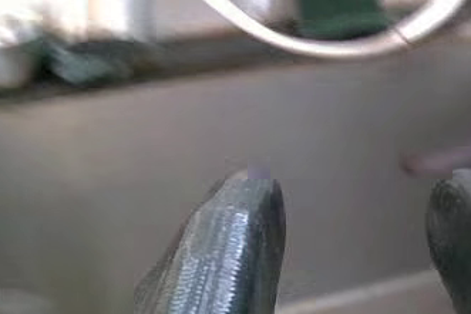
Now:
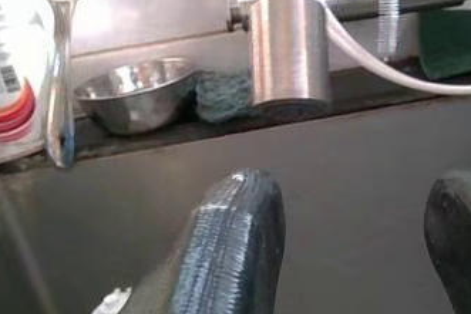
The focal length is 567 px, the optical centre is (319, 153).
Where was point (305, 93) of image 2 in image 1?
[123, 33]
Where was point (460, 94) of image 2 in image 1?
[335, 58]
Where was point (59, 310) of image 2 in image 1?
out of view
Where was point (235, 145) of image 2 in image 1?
[99, 107]
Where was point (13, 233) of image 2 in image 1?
out of view
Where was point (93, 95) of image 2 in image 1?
out of view
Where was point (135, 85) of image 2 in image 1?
out of view
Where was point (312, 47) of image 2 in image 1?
out of view
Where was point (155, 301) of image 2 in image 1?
on the gripper
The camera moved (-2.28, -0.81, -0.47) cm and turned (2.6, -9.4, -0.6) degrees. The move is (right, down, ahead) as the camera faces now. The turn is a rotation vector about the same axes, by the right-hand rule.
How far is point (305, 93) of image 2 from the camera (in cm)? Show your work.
Same point in image 1: (123, 33)
Lens distortion: small
With the camera's turn undone = (123, 33) rotated by (-2.6, 9.4, 0.6) degrees = (225, 63)
Disparity in x = 225 - 305 = -80 px
Pixels from centre = 225 - 319 = -94 px
Depth = (focal length * move right - pixels from centre * move ahead) / disparity = (567 * (-2.28) - (-94) * (-0.47)) / (-80) = (-1292.76 - 44.18) / (-80) = -1336.94 / (-80) = 16.7 cm
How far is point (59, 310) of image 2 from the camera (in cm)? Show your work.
Same point in image 1: out of view, so can't triangulate
Depth by eye ≈ 42.0 cm
